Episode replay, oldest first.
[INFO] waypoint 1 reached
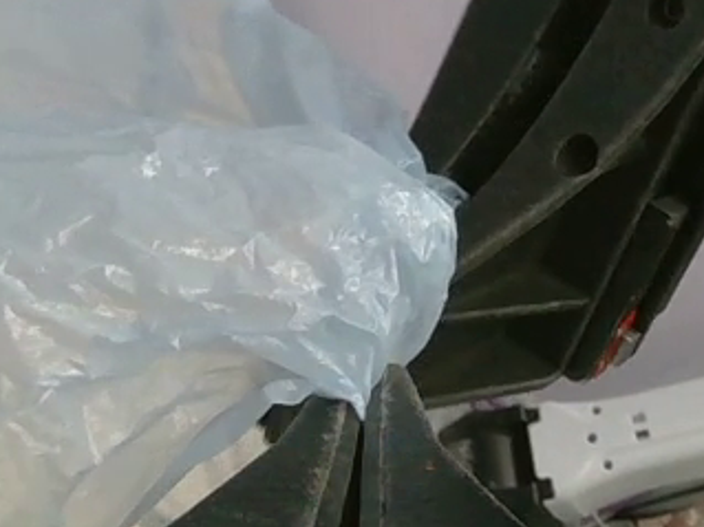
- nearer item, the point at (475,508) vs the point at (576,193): The point at (475,508).
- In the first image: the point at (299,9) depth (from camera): 83 cm.
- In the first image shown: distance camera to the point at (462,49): 21 cm.
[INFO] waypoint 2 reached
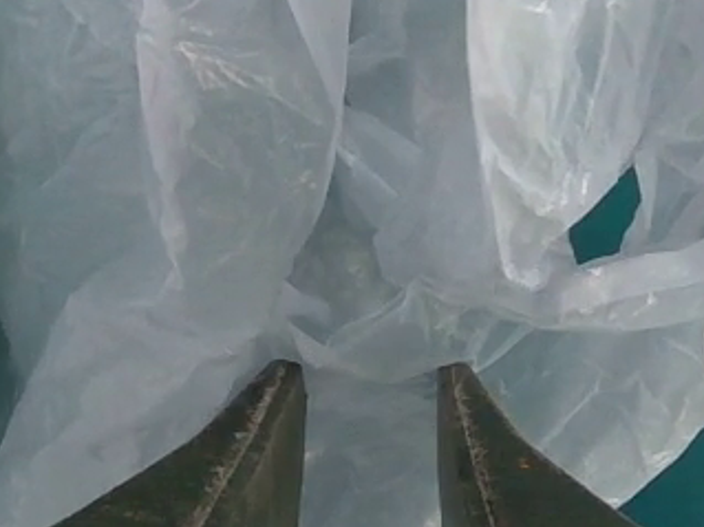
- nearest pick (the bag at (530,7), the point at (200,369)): The bag at (530,7).
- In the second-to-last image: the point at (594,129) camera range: 19 cm.
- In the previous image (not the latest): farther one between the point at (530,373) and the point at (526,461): The point at (526,461).
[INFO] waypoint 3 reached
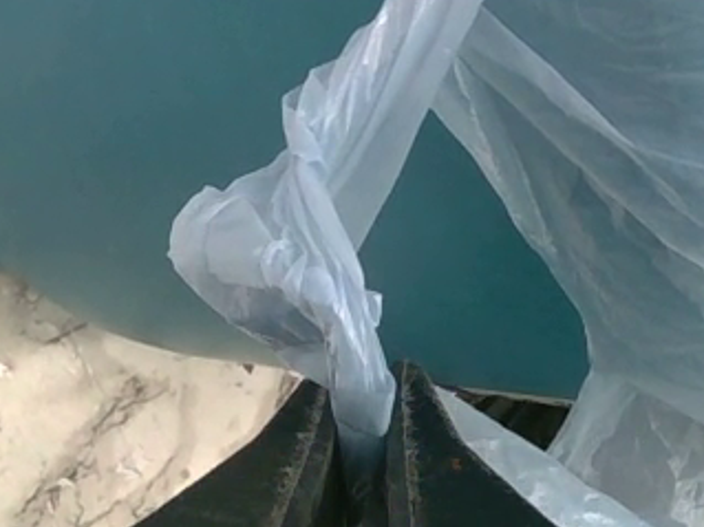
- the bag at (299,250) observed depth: 12 cm.
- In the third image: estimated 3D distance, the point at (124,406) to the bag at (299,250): 27 cm.
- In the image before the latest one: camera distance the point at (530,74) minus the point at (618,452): -3 cm.
